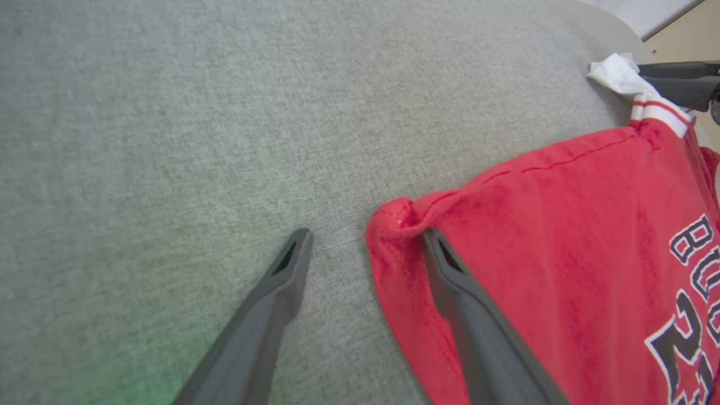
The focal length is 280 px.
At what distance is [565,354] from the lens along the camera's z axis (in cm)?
10.5

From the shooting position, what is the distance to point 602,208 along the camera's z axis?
0.143 m

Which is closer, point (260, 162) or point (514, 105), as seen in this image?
point (260, 162)

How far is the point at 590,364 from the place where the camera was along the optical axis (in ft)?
0.352

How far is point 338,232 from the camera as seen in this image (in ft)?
0.312

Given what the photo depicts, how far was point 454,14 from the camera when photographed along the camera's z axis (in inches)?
6.83

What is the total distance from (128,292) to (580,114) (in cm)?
24.6

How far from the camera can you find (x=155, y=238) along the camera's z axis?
77 mm

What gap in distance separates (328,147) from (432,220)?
48mm

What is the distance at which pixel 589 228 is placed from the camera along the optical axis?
0.135 meters

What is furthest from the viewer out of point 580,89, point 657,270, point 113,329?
point 580,89

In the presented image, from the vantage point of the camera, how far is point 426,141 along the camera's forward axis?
12.3cm

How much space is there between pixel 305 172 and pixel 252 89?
0.125ft

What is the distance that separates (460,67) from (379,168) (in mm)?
87

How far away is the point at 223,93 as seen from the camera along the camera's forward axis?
9.9 cm

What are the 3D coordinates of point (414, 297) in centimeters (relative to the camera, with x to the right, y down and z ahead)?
(1.8, 3.5, 9.3)

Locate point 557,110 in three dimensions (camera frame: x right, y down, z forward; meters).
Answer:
(0.123, -0.052, 0.171)

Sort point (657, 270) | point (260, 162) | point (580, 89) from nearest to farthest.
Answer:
1. point (260, 162)
2. point (657, 270)
3. point (580, 89)

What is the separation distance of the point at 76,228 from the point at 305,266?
0.206 ft

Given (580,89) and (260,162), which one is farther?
(580,89)

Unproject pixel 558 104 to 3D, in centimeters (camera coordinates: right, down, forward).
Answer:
(12.7, -5.6, 17.4)

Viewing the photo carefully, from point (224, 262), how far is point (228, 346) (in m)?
0.027
